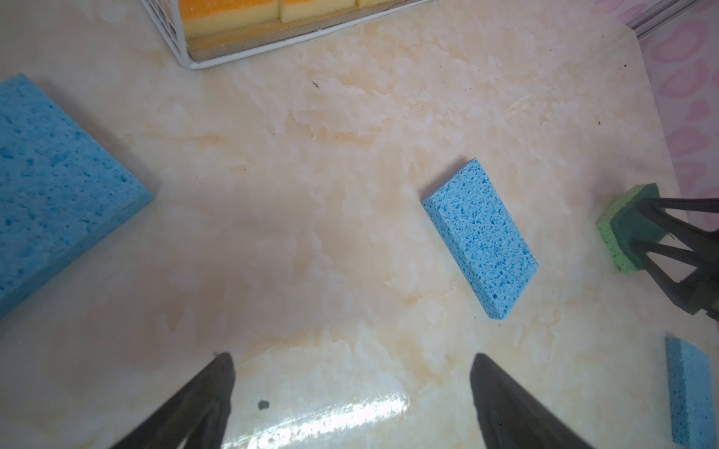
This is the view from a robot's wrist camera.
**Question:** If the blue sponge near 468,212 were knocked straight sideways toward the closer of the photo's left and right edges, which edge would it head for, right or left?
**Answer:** Right

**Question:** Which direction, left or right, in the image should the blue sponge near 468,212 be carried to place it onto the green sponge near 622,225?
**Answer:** Right

